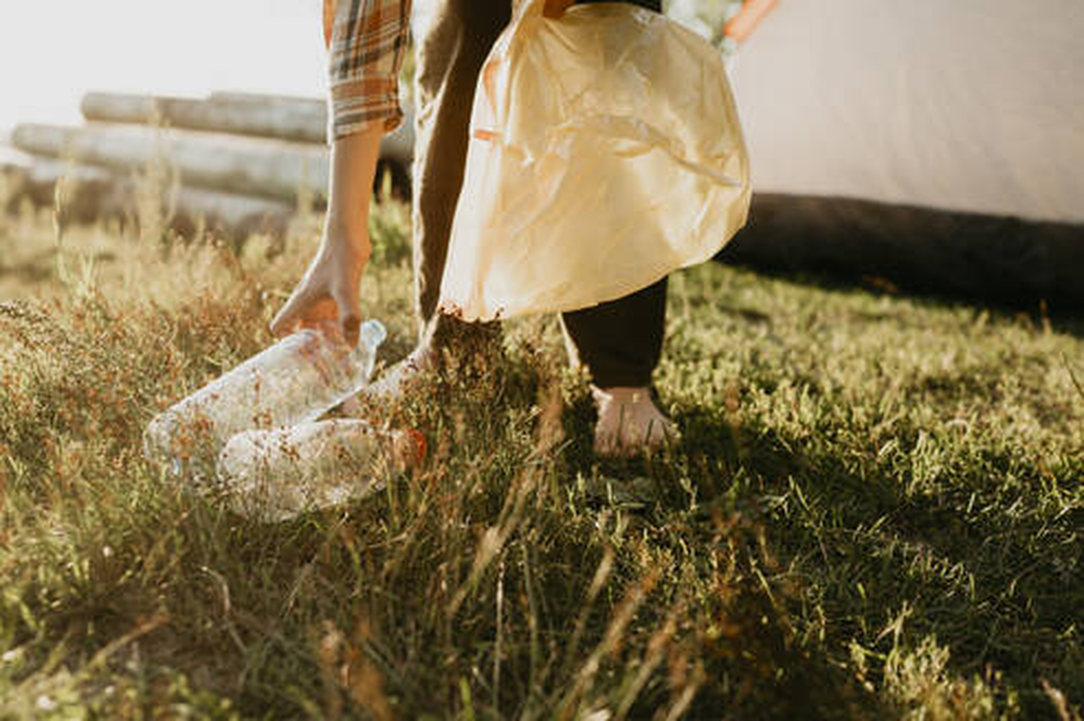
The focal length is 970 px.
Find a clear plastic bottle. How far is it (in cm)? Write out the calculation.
Location: (262, 396)
Edge pixels: (148, 453), (385, 335)
Apparent span = sqrt((385 - 148)^2 + (453 - 335)^2) = 265 px
Actual span ≈ 30.0 cm
Distance = focal length * actual span / apparent span = 970 * 30.0 / 265 = 109.8 cm
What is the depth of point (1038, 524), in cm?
99.0
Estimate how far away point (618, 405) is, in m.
1.150
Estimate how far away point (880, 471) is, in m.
1.080
